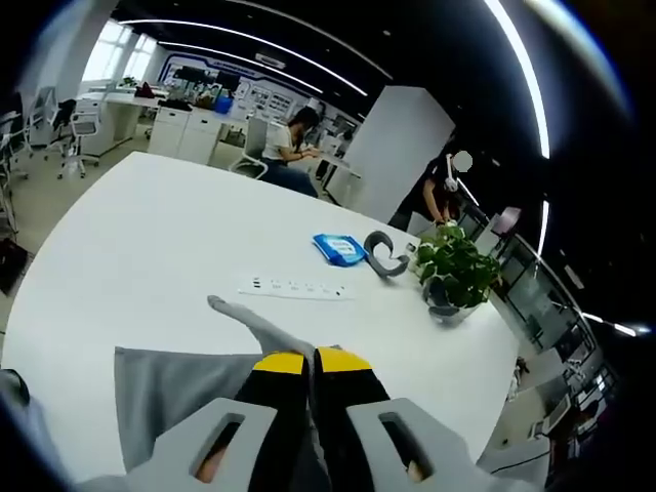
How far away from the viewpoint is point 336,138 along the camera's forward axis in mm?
3457

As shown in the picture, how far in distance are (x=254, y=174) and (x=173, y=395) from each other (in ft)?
6.313

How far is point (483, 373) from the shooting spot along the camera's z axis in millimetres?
510

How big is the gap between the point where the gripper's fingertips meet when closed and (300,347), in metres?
0.023

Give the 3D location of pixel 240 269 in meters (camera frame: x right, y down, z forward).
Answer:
(-0.160, 0.040, 0.423)

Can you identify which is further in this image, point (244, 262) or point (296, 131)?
point (296, 131)

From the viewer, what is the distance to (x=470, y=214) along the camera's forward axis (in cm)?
450.6

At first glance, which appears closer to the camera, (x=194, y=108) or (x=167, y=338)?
(x=167, y=338)

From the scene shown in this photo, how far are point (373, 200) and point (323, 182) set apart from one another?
140.0cm

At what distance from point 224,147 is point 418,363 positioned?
442.3 cm

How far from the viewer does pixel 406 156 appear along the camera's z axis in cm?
290.0

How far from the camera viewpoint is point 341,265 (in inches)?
25.10

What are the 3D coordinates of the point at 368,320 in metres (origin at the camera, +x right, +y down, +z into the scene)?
(0.118, 0.169, 0.490)

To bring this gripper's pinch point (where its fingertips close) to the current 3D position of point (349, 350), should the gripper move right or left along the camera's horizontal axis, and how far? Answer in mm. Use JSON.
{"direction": "right", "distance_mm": 61}

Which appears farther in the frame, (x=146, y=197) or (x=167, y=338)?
(x=146, y=197)

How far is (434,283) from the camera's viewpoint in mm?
739

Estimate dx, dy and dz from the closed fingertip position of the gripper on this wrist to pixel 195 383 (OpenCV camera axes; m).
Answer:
(-0.155, 0.121, 0.080)

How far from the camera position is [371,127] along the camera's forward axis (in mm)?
3482

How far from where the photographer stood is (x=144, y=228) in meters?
0.352

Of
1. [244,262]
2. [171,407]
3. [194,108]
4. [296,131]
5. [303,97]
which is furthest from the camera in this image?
[303,97]

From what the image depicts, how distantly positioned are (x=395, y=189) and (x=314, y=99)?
151.93 inches

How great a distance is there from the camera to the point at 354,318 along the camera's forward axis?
47.4cm

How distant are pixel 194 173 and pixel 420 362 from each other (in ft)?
2.984

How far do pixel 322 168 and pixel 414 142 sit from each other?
192.6 cm

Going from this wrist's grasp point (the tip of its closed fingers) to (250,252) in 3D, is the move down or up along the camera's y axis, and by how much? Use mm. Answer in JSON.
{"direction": "up", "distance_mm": 43}

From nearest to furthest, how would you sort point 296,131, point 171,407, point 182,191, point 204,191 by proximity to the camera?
1. point 171,407
2. point 182,191
3. point 204,191
4. point 296,131

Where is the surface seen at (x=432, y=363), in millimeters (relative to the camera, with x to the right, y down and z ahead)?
(297, 299, 457)
